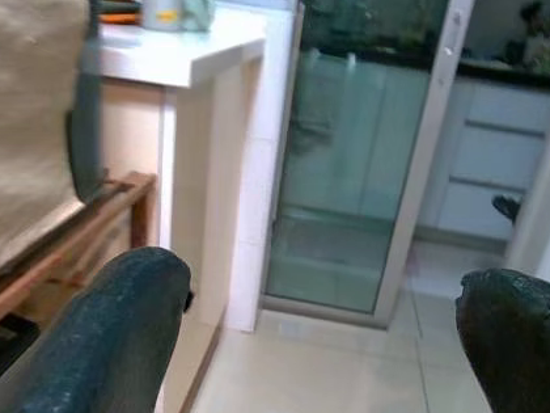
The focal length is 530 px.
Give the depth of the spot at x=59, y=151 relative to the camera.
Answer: ~513 millimetres
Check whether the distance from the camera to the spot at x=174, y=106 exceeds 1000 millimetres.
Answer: no
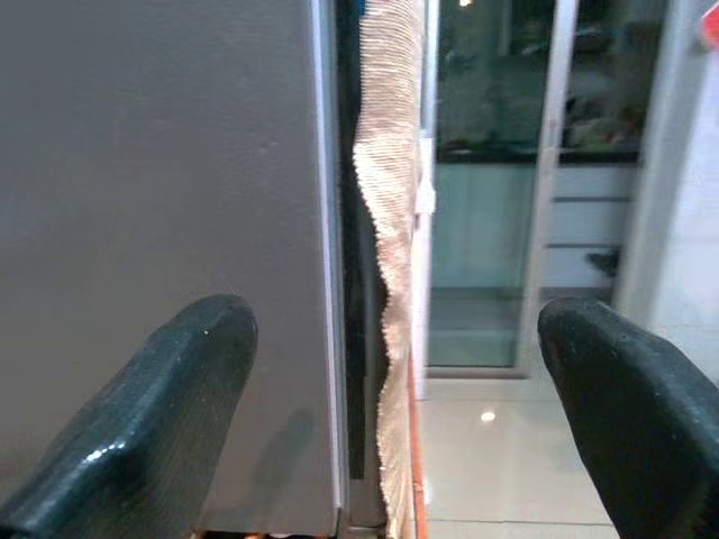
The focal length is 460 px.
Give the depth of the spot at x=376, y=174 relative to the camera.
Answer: ~227 millimetres
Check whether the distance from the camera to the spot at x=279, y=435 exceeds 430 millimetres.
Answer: no
